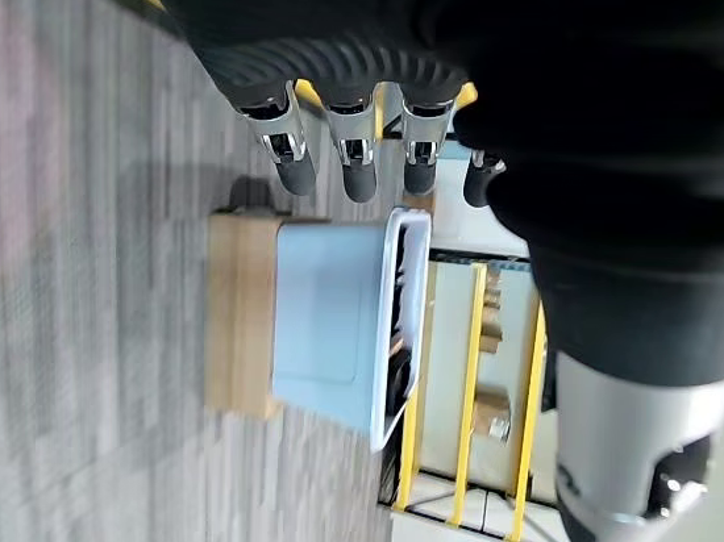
Q1. Which of these is closer to the viewer: the point at [685, 463] or the point at [258, 265]?
A1. the point at [685, 463]

Q2. What depth would a depth sensor at the camera report for the point at [593, 484]?
A2. 6.5 centimeters

Q3. Out of the point at [256, 525] and the point at [44, 504], which is closer in?
A3. the point at [44, 504]

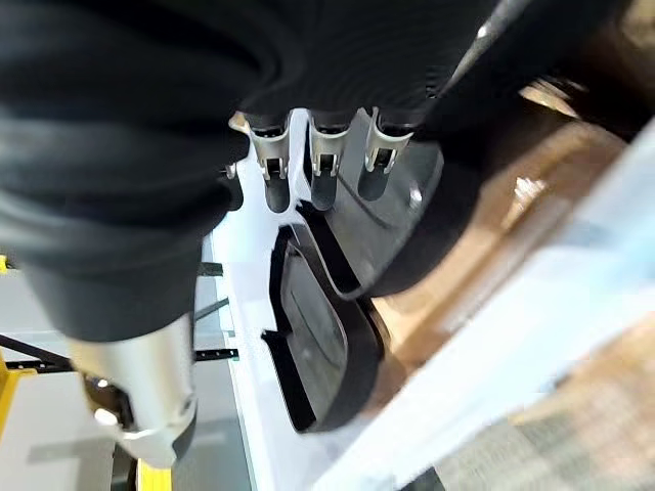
Q4. Which of these is closer to the viewer: the point at [223, 147] or the point at [573, 247]?
A4. the point at [223, 147]

Q5. What depth would a depth sensor at the camera report for the point at [563, 168]?
A5. 15.1 centimeters

Q6. Out of the point at [583, 148] and the point at [93, 24], which is closer in?
A6. the point at [93, 24]

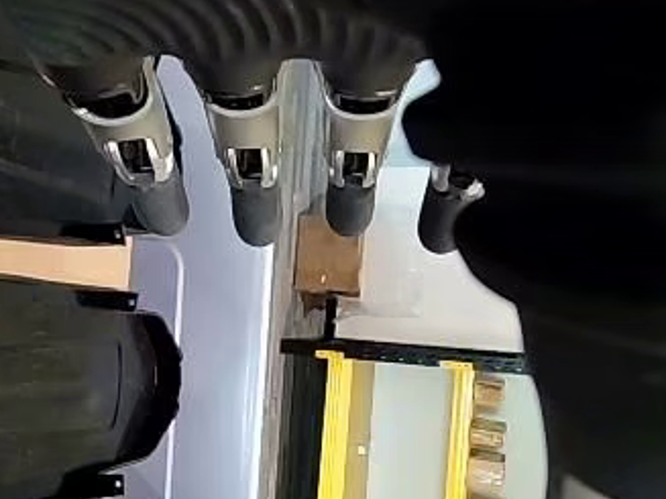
Q7. Which of these is closer to the viewer: the point at [1, 430] or the point at [333, 60]?
A7. the point at [333, 60]

Q8. What depth would a depth sensor at the camera report for the point at [557, 379]?
A8. 6.4 centimeters

Q9. Out of the point at [49, 284] and the point at [223, 485], which is closer in?
A9. the point at [49, 284]

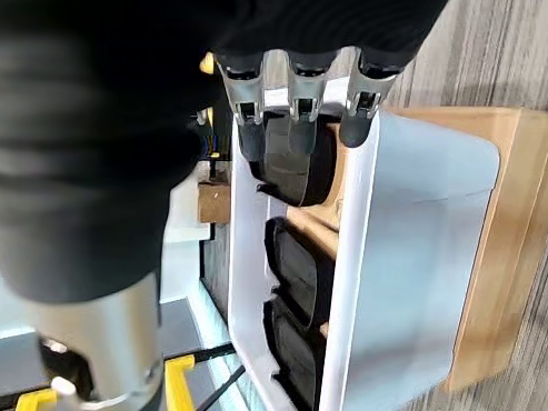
Q10. Which of these is closer to the viewer: the point at [465, 312] or the point at [61, 283]?
A10. the point at [61, 283]

Q11. What depth would a depth sensor at the camera report for the point at [249, 279]?
A11. 76.8 centimeters

Q12. Out of the point at [120, 257] and the point at [459, 171], which is closer in?
A12. the point at [120, 257]

